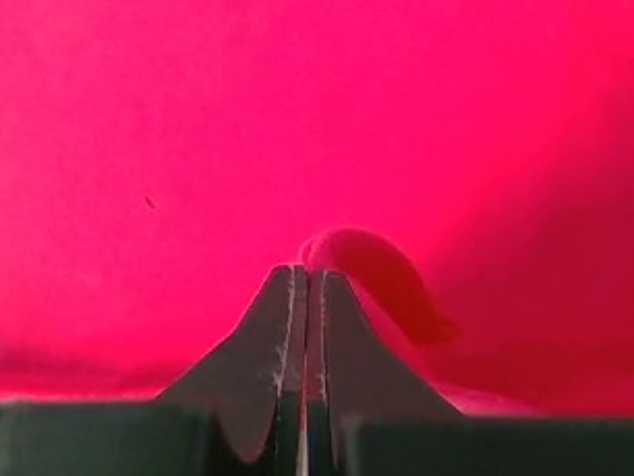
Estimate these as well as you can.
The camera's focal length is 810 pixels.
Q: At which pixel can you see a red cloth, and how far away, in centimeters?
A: <342, 1>, 36.6 cm
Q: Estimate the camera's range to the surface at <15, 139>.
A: 60.4 cm
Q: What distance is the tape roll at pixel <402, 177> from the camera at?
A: tape roll not visible
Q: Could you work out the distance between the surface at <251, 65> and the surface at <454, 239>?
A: 15.0 cm
